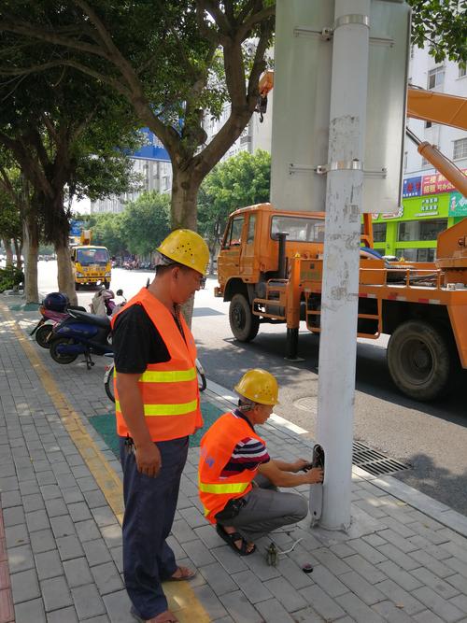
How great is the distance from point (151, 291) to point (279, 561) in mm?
1704

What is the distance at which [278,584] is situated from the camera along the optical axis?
2.62 meters

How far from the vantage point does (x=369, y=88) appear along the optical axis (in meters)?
3.00

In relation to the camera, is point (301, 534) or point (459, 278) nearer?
point (301, 534)

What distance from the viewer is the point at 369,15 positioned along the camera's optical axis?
2.83m

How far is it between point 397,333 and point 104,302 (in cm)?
457

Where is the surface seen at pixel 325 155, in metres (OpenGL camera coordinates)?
(0.55, 0.93, -3.02)

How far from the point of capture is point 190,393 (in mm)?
2312

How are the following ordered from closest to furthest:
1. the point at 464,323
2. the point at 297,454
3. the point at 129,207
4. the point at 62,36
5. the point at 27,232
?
1. the point at 297,454
2. the point at 464,323
3. the point at 62,36
4. the point at 27,232
5. the point at 129,207

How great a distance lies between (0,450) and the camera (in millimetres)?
4367

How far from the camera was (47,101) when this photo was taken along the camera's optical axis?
894 cm

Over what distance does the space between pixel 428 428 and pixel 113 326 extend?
14.1 ft

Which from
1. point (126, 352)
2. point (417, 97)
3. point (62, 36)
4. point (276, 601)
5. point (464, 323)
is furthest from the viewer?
point (417, 97)

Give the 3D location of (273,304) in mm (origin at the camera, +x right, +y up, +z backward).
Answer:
(705, 133, -8977)

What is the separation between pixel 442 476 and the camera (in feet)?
13.9

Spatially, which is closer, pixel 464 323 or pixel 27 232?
pixel 464 323

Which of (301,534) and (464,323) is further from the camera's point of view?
(464,323)

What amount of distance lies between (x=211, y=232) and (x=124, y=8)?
100 ft

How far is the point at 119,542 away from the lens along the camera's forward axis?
2988 mm

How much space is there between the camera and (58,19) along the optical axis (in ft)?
24.6

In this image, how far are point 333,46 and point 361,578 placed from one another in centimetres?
291

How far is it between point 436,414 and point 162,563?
4.28m

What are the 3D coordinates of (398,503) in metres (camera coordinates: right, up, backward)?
(1.17, -1.36, -3.57)
